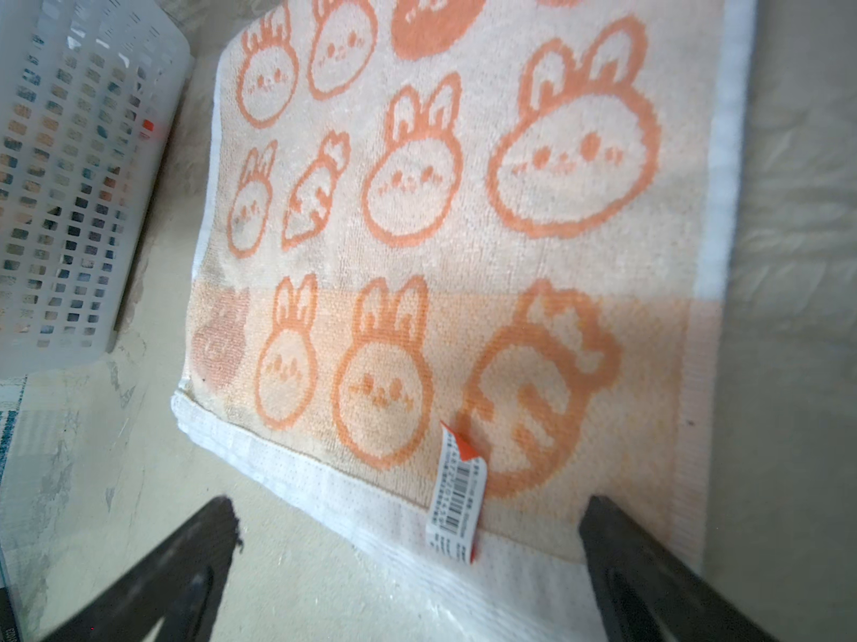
To bring the small white care label over to the orange-and-cream rabbit-print terry towel located at (467, 228), does the robot need to move it down or up in the image?

Up

Do you think the small white care label is too wide for the gripper fingers if they open to 31 millimetres?

No

